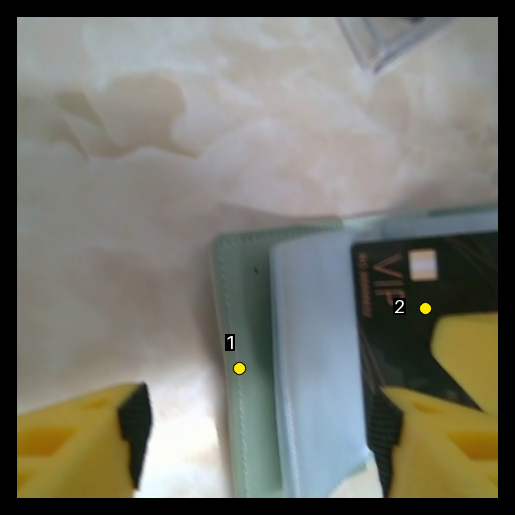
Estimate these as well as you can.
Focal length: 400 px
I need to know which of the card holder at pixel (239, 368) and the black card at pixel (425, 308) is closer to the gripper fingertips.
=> card holder
